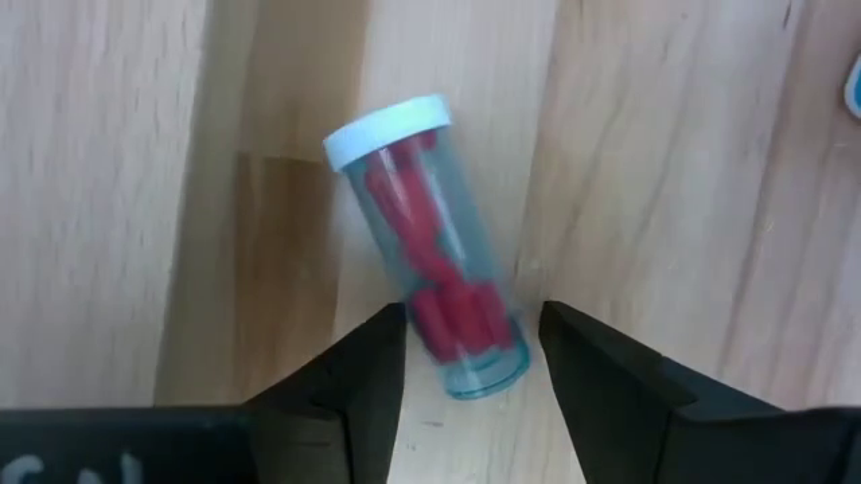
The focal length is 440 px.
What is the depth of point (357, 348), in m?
0.078
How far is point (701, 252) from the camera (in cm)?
10.3
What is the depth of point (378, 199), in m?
0.096
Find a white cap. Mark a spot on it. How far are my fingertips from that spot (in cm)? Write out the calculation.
Where the fingertips would meet: pixel (475, 322), depth ≈ 11.0 cm
White cap: pixel (413, 116), depth ≈ 9.2 cm
Ahead = object depth − fingertip depth = 9.2 − 11.0 = -1.8 cm
Right of the fingertips ≈ -1.5 cm
Down from the fingertips ≈ -4.7 cm
Total distance = √(ahead² + right² + down²) = √((-1.8)² + (-1.5)² + (-4.7)²) = 5.3 cm
